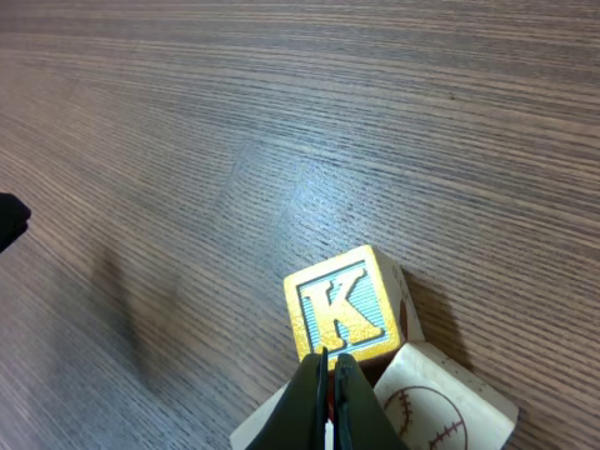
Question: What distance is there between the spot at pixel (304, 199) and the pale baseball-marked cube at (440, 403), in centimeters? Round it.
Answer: about 9 centimeters

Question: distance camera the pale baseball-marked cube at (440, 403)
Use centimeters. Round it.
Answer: about 9 centimeters

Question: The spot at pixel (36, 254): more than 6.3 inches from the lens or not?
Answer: yes

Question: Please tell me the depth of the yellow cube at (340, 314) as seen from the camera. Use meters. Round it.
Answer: about 0.11 meters

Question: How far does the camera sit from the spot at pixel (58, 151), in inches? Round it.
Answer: about 10 inches

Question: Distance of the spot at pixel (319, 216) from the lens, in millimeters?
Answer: about 157 millimeters

